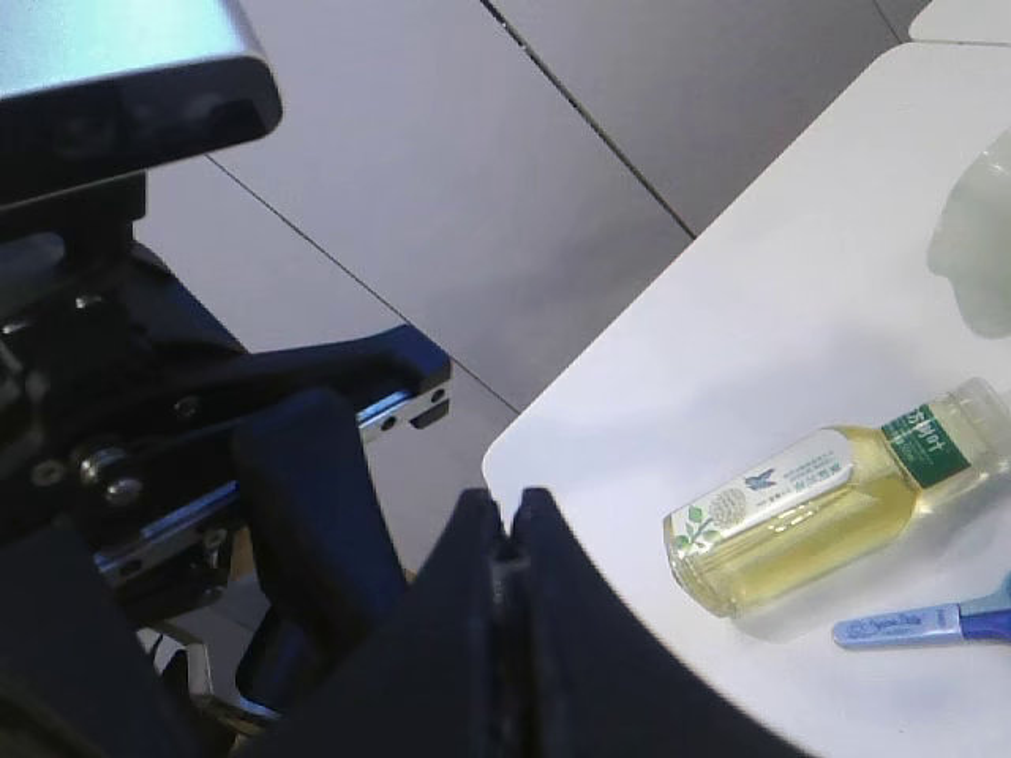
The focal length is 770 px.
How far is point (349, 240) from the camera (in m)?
1.290
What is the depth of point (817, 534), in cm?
46.5
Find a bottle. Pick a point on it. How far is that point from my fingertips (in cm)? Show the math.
Where the fingertips would meet: at (501, 512), depth ≈ 12.1 cm
Bottle: at (831, 488), depth ≈ 45.4 cm
Forward = object depth - fingertip depth = 45.4 - 12.1 = 33.3 cm
Right of the fingertips ≈ 18.9 cm
Down from the fingertips ≈ 5.6 cm
Total distance = √(forward² + right² + down²) = √(33.3² + 18.9² + 5.6²) = 38.7 cm
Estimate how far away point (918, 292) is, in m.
0.578
